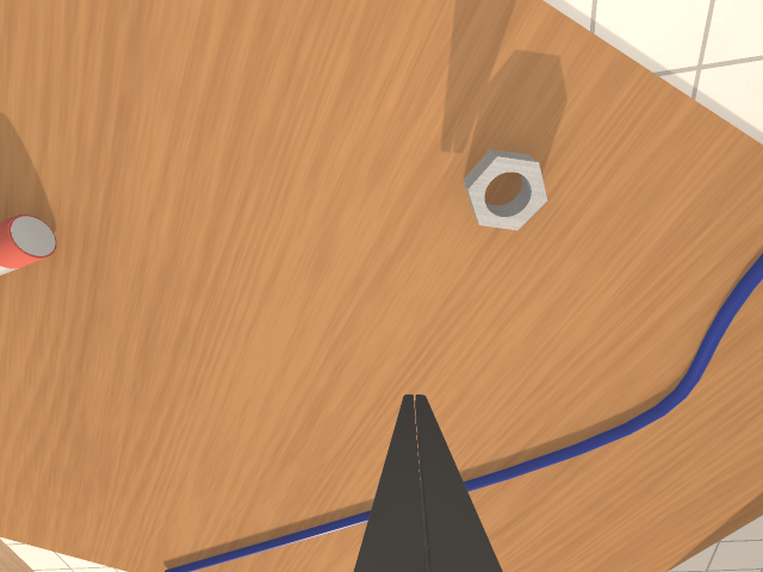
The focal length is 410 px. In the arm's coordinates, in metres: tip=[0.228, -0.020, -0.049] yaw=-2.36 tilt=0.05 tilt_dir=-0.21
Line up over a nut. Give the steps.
Nut: pixel (520, 203)
Where the gripper would land: (411, 340)
Error right in the image ~ 0.028 m
Error up in the image ~ 0.054 m
Image right, in the arm's axes = (cos(yaw), sin(yaw)) = (cos(-2.36), sin(-2.36)) = (-0.710, -0.704)
Image up, in the arm's axes = (-sin(yaw), cos(yaw)) = (0.704, -0.710)
Move = error right * image right + error up * image up = 0.028 * (-0.710, -0.704) + 0.054 * (0.704, -0.710) = (0.018, -0.058) m
Goal = tip + move = (0.228, -0.020) + (0.018, -0.058) = (0.246, -0.078) m
Distance to move = sqrt(0.018**2 + (-0.058)**2) = 0.061 m
Lined up before moving (within 0.02 m)? 0.061 >= 0.02, so no
